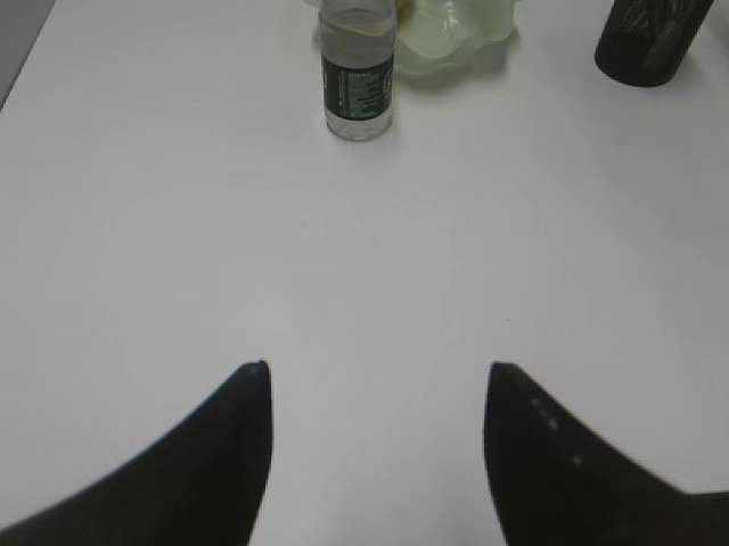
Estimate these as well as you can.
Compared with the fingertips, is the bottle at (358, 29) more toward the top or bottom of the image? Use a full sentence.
The bottle at (358, 29) is closer to the top edge than the fingertips.
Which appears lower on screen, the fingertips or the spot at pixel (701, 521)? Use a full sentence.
The spot at pixel (701, 521) is lower in the picture.
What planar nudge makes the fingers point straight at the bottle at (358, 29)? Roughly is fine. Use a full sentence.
The sideways and vertical offset from the gripper's axis to the bottle at (358, 29) is 0.01 meters to the left and 0.08 meters up.
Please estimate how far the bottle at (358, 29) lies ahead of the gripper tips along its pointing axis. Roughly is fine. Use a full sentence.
Measured along the approach axis, the fingertips are short of the bottle at (358, 29) by 0.34 meters.
